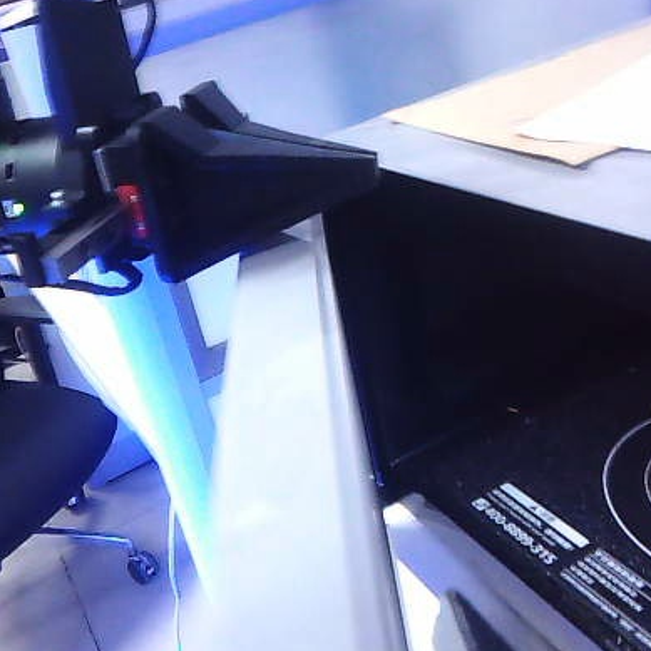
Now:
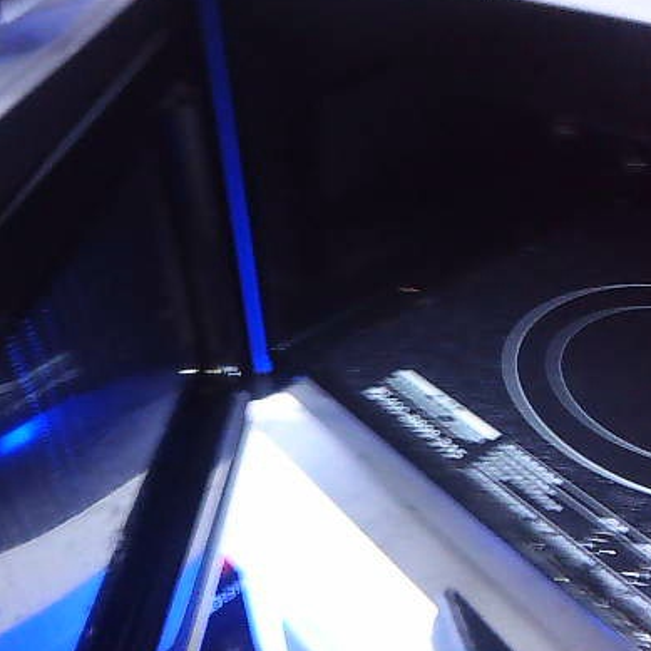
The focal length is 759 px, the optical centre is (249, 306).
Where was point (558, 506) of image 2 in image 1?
[639, 606]
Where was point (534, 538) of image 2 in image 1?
[615, 634]
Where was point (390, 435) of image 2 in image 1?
[490, 543]
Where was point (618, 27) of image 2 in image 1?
[598, 232]
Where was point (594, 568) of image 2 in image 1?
out of view
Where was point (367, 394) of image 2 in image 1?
[471, 505]
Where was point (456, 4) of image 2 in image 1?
[493, 208]
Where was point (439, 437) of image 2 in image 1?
[533, 545]
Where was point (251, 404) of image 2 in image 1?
[367, 511]
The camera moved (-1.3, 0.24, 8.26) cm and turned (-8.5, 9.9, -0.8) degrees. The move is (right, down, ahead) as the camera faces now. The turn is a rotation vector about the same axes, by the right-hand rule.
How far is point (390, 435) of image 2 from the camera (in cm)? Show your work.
Same point in image 1: (490, 543)
Lens distortion: small
With the camera's turn undone = (490, 543) rotated by (8.5, -9.9, 0.8) degrees = (344, 420)
Shift in x = 344 - 390 = -46 px
Pixels from centre = 344 - 249 = 95 px
Depth = (focal length × move right - pixels from centre × move ahead) / shift = (759 × (-1.3) - 95 × 8.26) / (-46) = (-986.7 - 784.7) / (-46) = -1771.4 / (-46) = 38.5 cm
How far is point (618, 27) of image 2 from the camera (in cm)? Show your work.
Same point in image 1: (598, 232)
Lens distortion: small
With the camera's turn undone = (598, 232) rotated by (8.5, -9.9, 0.8) degrees = (457, 128)
Shift in x = 457 - 618 = -161 px
Pixels from centre = 457 - 249 = 208 px
Depth = (focal length × move right - pixels from centre × move ahead) / shift = (759 × (-1.3) - 208 × 8.26) / (-161) = (-986.7 - 1718.08) / (-161) = -2704.78 / (-161) = 16.8 cm
